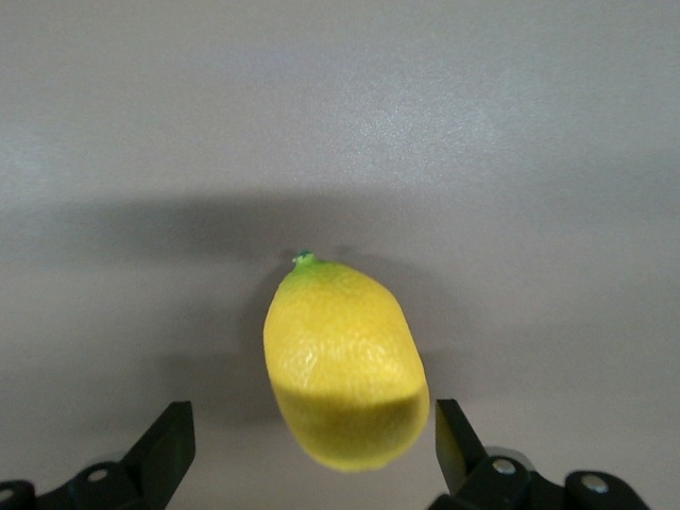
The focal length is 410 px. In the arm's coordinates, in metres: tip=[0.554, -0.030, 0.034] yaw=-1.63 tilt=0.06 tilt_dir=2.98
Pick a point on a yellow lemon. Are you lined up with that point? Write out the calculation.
Yellow lemon: at (340, 367)
Where the gripper would land: (315, 406)
Error right in the image ≈ 0.011 m
Error up in the image ≈ 0.025 m
Image right, in the arm's axes = (cos(yaw), sin(yaw)) = (cos(-1.63), sin(-1.63)) = (-0.059, -0.998)
Image up, in the arm's axes = (-sin(yaw), cos(yaw)) = (0.998, -0.059)
Move = error right · image right + error up · image up = 0.011 · (-0.059, -0.998) + 0.025 · (0.998, -0.059) = (0.024, -0.012) m
Goal = tip + move = (0.554, -0.030) + (0.024, -0.012) = (0.578, -0.042) m
Length of the move = √(0.024² + (-0.012)²) = 0.027 m
Lined up (within 0.02 m)? 0.027 ≥ 0.02, so no
